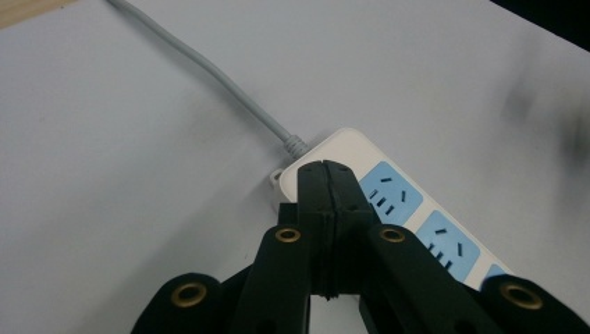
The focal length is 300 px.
Q1. Is the surface at (514, 112) less than 200 mm away from where the picture was taken?
A1. no

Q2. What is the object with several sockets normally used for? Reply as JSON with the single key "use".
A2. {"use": "supplying mains power to several electrical devices"}

Q3. Relative to the camera, is the pale grey worktop near (139, 139) farther off than the surface at (32, 17)?
A3. no

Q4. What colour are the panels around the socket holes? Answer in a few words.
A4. Light blue

Q5. Tell me the distance from the viewpoint to the surface at (381, 28). I need it in mm. Leave out the unit.
A5. 310

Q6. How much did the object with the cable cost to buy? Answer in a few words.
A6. Can't tell from the photo

